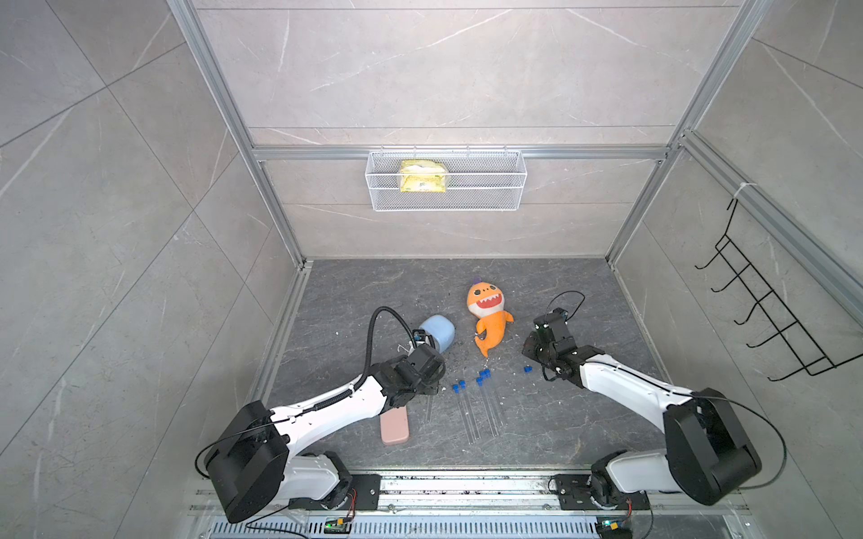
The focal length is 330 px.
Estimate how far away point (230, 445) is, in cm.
43.3
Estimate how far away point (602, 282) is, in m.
1.166
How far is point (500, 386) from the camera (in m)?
0.920
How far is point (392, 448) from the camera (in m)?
0.816
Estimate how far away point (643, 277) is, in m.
1.110
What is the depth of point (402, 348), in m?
0.998
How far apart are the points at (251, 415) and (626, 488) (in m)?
0.663
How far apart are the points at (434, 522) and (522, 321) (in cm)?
59.7
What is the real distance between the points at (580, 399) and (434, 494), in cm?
45.5
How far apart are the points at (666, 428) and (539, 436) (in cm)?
42.8
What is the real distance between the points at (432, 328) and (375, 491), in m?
0.414
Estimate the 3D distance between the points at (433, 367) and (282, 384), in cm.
52.2
